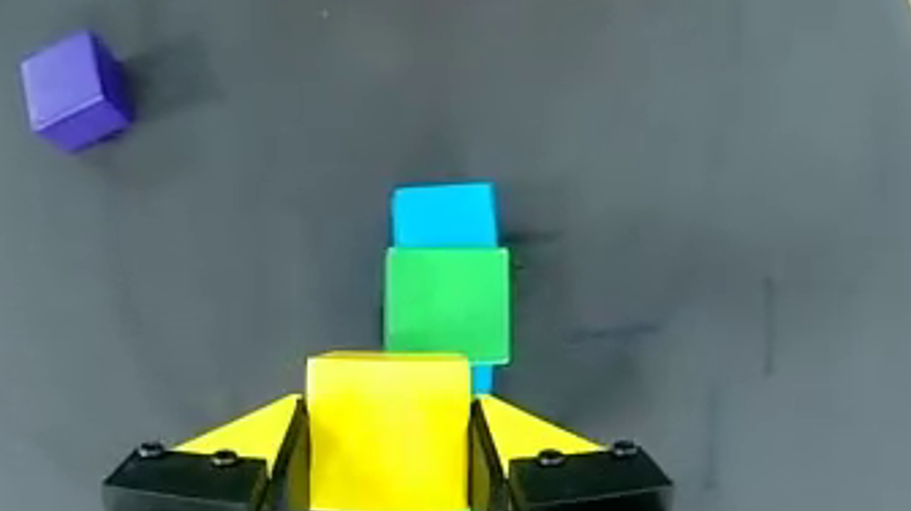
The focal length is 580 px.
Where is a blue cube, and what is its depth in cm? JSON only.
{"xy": [441, 216], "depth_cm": 17.3}
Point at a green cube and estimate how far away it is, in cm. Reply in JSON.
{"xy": [450, 297], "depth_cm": 14.0}
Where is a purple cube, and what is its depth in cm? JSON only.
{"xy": [74, 80], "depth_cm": 17.2}
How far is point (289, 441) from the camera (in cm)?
8.5
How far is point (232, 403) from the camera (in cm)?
18.4
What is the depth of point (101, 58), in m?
0.18
